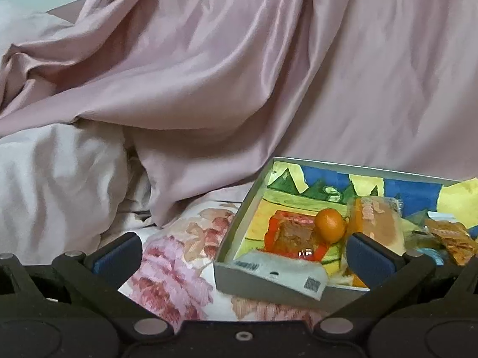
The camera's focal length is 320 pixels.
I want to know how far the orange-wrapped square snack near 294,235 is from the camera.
Estimated at 0.290 meters.
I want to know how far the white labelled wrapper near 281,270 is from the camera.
Estimated at 0.237 meters.
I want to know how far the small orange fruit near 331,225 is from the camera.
Estimated at 0.295 meters.
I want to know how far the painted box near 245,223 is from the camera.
Estimated at 0.341 meters.
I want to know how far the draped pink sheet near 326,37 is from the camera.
Estimated at 0.400 meters.
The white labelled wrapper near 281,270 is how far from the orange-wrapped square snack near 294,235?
Just about 0.058 meters.
